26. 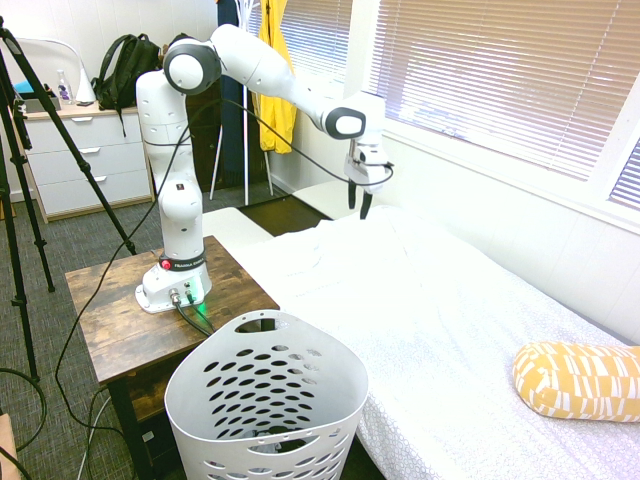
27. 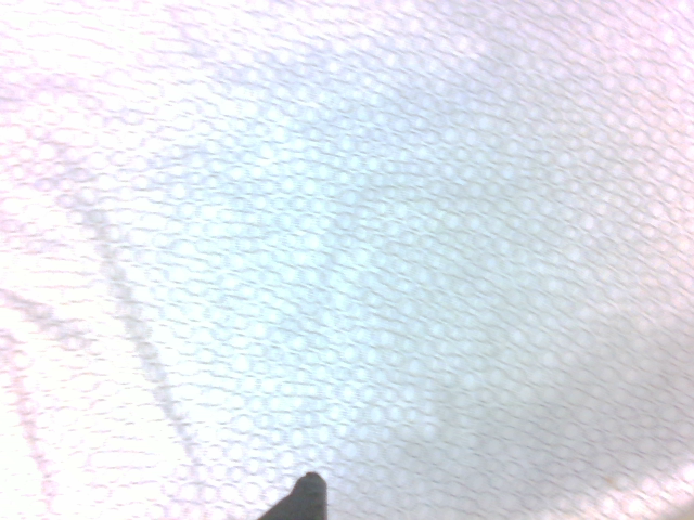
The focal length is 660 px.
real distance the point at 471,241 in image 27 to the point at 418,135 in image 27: 4.4 cm
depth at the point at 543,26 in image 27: 24.8 cm
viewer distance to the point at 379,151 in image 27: 24.1 cm
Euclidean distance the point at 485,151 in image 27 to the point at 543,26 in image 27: 5.2 cm
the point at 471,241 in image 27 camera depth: 24.1 cm
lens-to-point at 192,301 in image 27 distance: 23.3 cm
